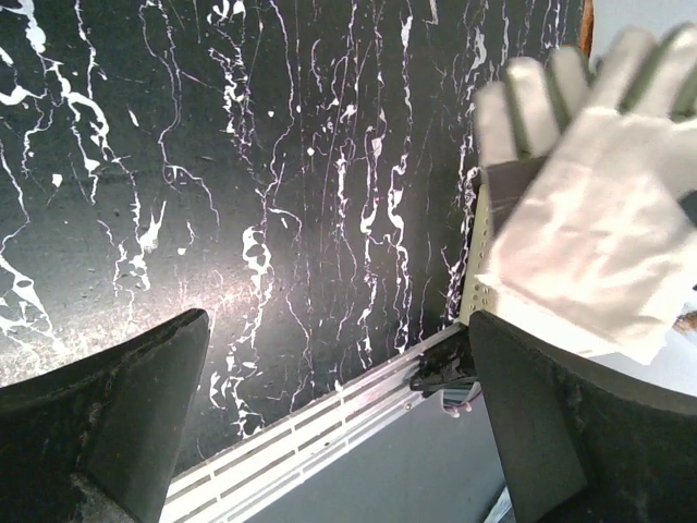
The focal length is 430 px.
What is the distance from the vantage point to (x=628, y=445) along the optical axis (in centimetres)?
6.7

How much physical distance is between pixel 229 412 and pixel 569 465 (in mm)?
344

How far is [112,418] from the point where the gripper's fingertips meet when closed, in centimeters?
7.8

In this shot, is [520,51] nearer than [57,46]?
No

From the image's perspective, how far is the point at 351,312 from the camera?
1.490 feet

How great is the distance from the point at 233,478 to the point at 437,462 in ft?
1.273

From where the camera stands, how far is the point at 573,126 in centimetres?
31.4

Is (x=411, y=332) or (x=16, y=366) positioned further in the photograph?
(x=411, y=332)

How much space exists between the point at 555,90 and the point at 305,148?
0.684 feet

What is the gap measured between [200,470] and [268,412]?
77 millimetres

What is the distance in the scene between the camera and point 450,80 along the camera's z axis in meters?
0.460

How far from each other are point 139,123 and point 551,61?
317 millimetres

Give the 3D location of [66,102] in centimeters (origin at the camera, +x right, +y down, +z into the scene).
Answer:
(-16.0, -9.5, 24.6)

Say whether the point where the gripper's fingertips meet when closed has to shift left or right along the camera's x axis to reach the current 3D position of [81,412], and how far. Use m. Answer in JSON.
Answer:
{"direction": "left", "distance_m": 0.047}

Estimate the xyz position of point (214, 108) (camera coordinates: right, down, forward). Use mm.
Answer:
(-90, -112, 303)

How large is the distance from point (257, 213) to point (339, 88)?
0.131 metres

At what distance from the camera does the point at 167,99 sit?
0.281 meters

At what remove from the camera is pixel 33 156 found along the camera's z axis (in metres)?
0.242

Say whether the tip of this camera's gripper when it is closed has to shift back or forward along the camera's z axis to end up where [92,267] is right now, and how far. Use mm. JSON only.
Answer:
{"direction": "forward", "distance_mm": 129}

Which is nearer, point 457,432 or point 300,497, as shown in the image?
point 300,497

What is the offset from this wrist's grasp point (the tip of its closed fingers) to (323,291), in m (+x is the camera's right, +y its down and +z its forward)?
(-0.015, 0.007, 0.271)

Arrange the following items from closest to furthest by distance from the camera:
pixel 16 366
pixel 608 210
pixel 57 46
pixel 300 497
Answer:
pixel 57 46, pixel 16 366, pixel 608 210, pixel 300 497

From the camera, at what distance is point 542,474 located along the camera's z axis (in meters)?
0.095

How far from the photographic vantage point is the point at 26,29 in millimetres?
227

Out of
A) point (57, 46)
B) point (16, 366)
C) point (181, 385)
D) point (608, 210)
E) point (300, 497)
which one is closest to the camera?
point (181, 385)

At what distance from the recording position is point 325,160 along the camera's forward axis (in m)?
0.379

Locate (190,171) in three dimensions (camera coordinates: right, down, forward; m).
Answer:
(-0.107, -0.067, 0.304)
